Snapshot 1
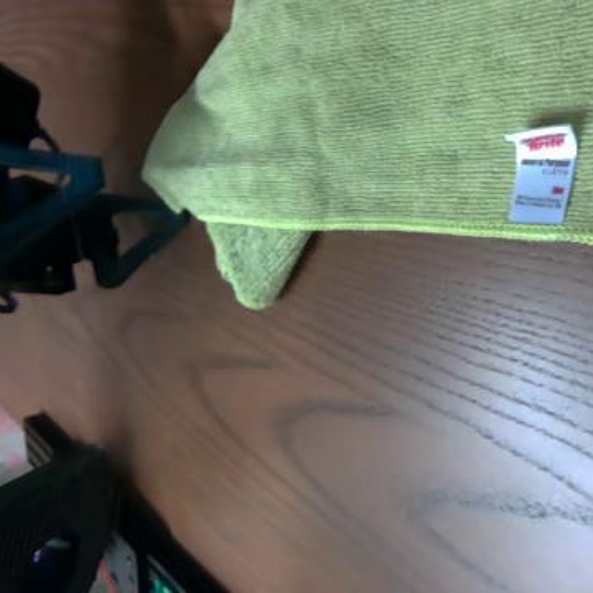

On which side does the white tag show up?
right

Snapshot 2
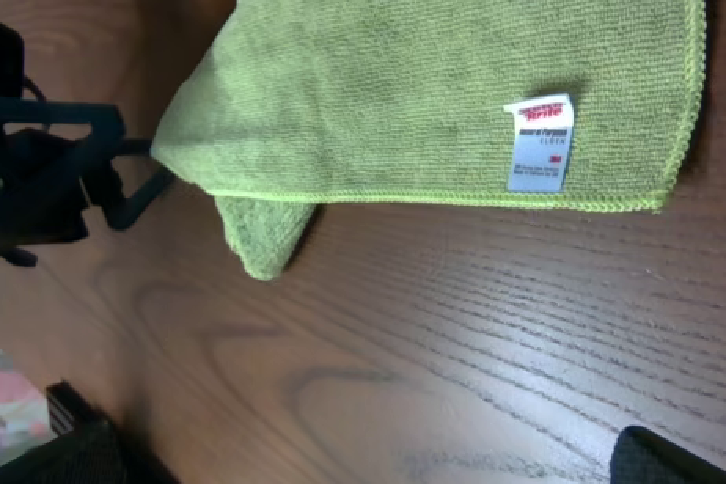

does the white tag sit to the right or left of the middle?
right

